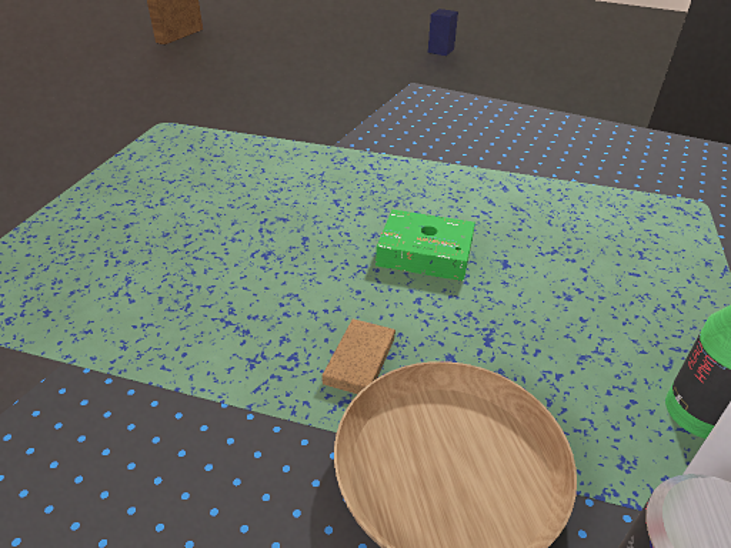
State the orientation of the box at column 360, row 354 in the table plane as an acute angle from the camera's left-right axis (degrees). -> 71 deg
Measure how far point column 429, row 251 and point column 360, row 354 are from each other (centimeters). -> 13.0 cm
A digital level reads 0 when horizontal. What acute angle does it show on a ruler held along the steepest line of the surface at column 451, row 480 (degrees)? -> 0 deg
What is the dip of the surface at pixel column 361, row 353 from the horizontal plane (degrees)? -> 0 deg
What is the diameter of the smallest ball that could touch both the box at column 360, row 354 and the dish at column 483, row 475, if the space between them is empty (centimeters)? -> 0.9 cm
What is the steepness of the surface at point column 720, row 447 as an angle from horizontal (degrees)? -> 90 deg
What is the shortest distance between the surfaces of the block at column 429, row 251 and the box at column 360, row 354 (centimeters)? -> 8.5 cm
